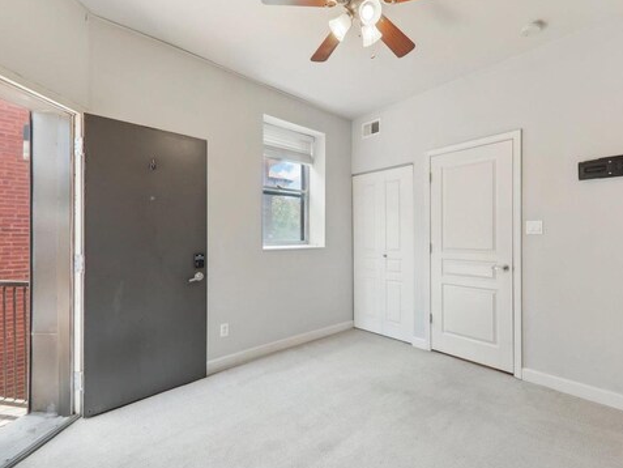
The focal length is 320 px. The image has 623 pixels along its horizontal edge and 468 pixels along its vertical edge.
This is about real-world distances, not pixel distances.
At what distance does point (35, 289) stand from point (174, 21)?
215cm

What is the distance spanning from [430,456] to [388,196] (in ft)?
9.06

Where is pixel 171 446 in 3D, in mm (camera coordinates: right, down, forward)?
(-833, 1281, 2015)

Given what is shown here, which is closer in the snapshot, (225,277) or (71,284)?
(71,284)

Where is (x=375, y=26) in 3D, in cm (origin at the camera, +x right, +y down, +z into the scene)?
(39, -124, 192)

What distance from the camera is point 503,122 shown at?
2892 mm

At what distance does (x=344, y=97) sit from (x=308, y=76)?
61cm

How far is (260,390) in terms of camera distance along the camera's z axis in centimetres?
270

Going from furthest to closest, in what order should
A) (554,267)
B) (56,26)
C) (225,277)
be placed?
1. (225,277)
2. (554,267)
3. (56,26)

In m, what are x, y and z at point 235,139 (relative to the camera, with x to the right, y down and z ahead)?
(-0.73, -0.93, 3.24)

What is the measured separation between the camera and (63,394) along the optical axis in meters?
2.36

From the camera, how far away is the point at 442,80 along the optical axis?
3.25 meters

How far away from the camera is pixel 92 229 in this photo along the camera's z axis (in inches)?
93.4

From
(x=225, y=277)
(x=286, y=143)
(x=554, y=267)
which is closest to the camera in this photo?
(x=554, y=267)

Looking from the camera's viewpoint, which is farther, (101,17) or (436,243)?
(436,243)

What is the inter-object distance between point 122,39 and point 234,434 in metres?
2.96

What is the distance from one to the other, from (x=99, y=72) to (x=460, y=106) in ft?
10.3

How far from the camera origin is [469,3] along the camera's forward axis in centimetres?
214

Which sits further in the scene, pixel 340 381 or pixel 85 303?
pixel 340 381

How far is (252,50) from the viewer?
9.20 ft

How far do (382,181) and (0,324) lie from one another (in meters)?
4.55

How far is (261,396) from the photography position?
2590 millimetres

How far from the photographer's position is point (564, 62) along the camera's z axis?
2.50 metres
